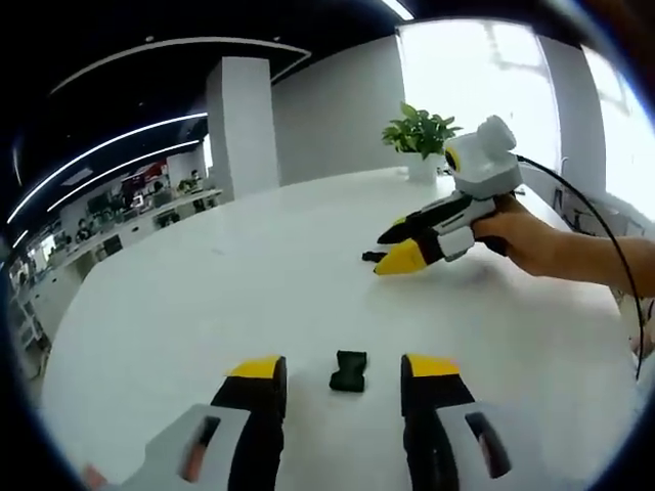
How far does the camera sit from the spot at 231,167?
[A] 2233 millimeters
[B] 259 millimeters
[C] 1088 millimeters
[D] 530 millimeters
[A]

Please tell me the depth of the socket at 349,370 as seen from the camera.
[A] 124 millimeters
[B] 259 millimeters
[A]

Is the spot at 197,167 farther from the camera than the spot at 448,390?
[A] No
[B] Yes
[B]

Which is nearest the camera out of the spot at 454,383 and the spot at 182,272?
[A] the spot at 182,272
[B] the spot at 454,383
[B]

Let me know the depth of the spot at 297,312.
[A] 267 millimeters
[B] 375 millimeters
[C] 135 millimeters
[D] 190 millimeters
[D]

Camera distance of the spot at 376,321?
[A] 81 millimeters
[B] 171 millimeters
[B]

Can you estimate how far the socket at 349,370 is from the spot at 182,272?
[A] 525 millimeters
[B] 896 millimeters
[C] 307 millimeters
[C]

